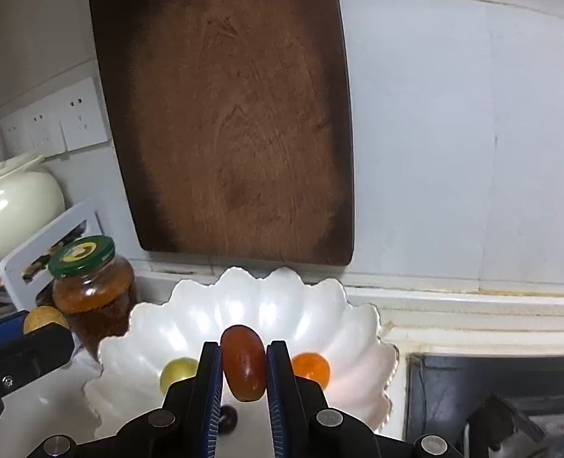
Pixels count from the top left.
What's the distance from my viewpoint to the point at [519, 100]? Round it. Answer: Around 10 inches
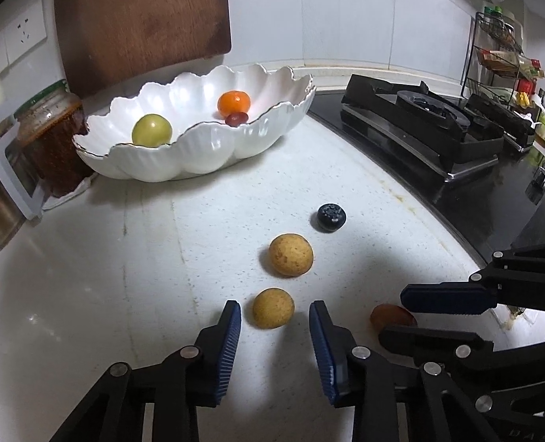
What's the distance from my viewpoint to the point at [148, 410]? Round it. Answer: Around 4 inches
